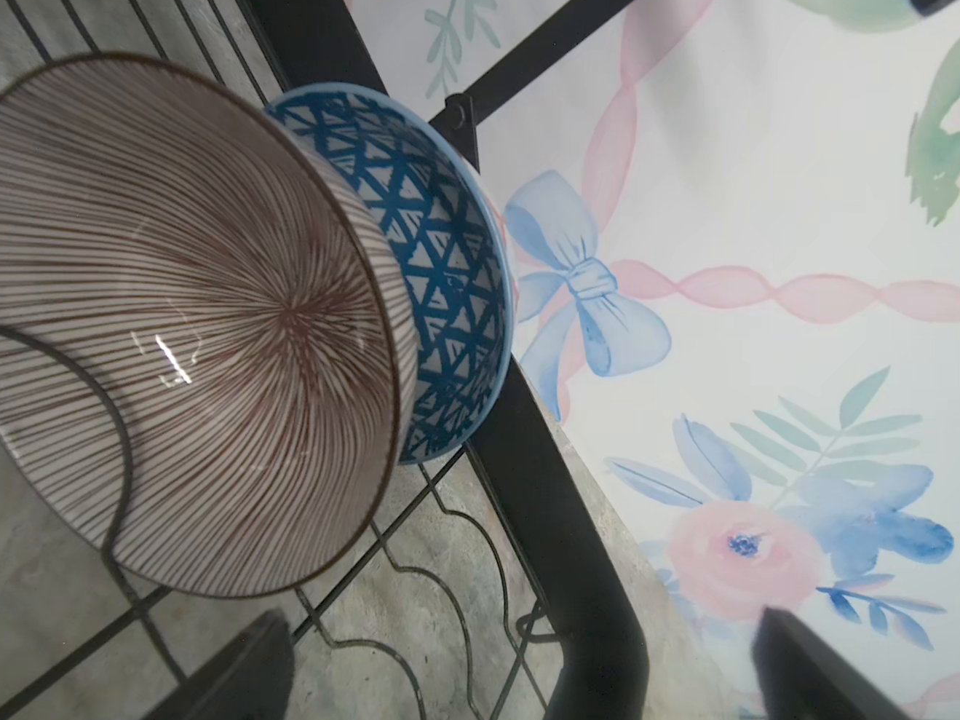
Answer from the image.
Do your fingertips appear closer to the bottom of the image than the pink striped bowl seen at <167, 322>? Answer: Yes.
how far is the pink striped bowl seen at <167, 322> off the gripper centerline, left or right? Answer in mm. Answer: Left: 103 mm.
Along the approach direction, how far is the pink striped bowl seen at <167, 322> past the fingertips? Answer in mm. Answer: 72 mm.
